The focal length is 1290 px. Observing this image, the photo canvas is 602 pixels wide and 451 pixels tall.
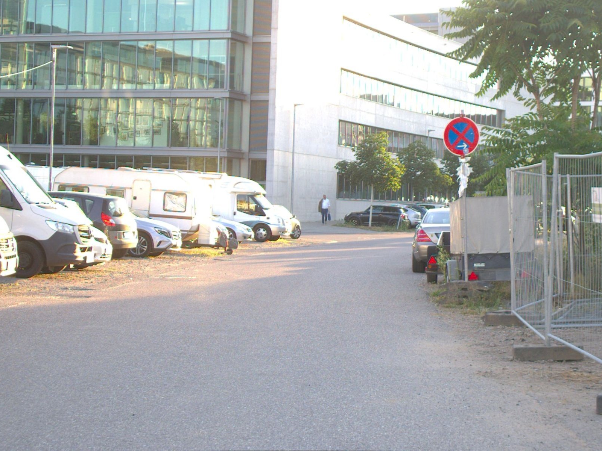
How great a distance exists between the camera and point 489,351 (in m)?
13.7

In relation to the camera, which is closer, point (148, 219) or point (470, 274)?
point (470, 274)

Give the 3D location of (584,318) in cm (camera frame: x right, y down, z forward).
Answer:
(363, 119, 1654)

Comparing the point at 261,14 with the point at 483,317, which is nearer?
the point at 483,317

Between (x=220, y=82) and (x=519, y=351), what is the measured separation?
63.7 meters

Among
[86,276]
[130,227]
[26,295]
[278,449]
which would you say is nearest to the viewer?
[278,449]

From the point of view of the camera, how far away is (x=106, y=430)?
27.9 feet

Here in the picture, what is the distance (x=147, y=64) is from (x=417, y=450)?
235ft

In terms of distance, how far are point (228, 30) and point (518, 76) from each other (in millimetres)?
56905

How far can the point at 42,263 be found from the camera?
78.7ft

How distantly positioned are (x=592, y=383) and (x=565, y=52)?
37.4 ft

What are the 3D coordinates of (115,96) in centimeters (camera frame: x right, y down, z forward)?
(-1138, -784, 7889)

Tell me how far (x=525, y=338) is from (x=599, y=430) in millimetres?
5909

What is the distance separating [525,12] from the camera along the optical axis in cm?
2052

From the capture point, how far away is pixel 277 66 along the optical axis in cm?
7723

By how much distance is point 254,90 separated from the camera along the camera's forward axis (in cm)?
7737

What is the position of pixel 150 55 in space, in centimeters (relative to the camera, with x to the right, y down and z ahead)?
(-911, -1023, 7783)

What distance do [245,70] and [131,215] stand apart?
47.3 m

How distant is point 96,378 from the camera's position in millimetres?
10804

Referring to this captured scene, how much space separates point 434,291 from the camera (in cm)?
2269

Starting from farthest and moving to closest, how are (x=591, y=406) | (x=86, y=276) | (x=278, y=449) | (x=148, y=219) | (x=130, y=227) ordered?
1. (x=148, y=219)
2. (x=130, y=227)
3. (x=86, y=276)
4. (x=591, y=406)
5. (x=278, y=449)

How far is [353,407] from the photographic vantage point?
379 inches

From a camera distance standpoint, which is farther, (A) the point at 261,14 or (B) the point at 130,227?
(A) the point at 261,14
